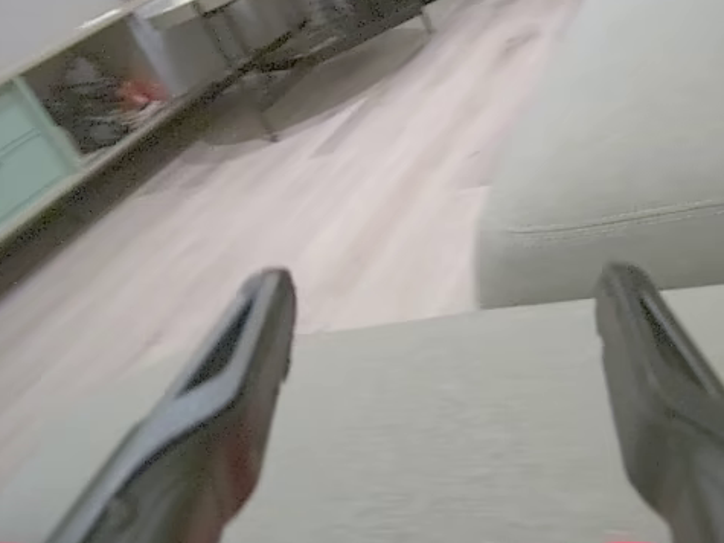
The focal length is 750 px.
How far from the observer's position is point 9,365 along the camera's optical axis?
5.853 ft

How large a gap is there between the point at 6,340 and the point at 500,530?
1.890m

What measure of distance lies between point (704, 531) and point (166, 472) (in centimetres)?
5.3

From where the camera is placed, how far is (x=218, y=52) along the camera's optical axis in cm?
271.4

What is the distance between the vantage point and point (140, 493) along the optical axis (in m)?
0.077

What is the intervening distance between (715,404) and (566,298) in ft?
1.555

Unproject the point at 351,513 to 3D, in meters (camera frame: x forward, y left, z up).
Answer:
(0.323, 0.004, -0.101)

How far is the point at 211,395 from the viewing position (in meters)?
0.089

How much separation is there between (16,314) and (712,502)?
86.40 inches

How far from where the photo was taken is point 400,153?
5.833 ft

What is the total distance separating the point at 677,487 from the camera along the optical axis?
7.6cm

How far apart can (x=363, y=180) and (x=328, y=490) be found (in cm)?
142.0

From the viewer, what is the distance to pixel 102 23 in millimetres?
2503

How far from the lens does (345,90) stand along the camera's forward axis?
2447 millimetres

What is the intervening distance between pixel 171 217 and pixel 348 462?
6.219 ft

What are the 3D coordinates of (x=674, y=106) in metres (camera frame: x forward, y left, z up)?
(0.535, -0.232, 0.123)

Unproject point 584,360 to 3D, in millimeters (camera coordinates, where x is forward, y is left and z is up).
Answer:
(336, -101, -40)

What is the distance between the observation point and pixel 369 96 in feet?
7.409
